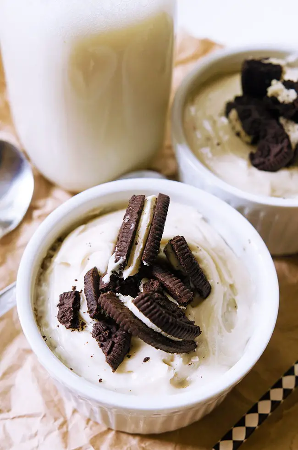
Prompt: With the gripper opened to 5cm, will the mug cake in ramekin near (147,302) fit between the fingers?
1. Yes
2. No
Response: 2

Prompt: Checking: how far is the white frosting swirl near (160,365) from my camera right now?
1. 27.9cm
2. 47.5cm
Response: 1

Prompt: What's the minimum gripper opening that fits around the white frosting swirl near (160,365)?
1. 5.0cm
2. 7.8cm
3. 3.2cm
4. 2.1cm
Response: 2

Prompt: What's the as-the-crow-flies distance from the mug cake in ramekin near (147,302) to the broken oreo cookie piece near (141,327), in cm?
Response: 0.9cm

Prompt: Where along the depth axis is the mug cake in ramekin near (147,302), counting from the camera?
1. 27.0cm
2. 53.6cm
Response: 1

